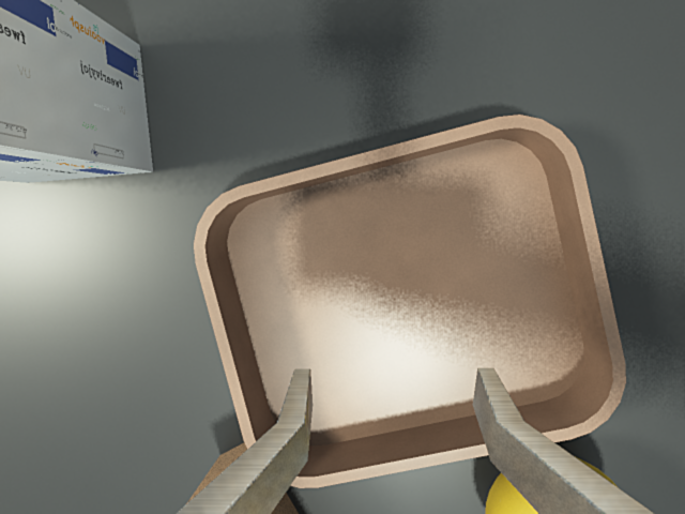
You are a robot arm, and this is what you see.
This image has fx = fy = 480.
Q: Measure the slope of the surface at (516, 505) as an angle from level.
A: around 65 degrees
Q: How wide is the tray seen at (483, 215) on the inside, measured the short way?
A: around 136 mm
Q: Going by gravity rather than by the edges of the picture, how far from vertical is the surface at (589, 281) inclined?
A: around 1 degree
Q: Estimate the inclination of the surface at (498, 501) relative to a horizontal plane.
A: around 83 degrees
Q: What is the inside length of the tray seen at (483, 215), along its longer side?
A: around 167 mm
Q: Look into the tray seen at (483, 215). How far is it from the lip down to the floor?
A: around 32 mm
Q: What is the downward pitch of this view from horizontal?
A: around 83 degrees
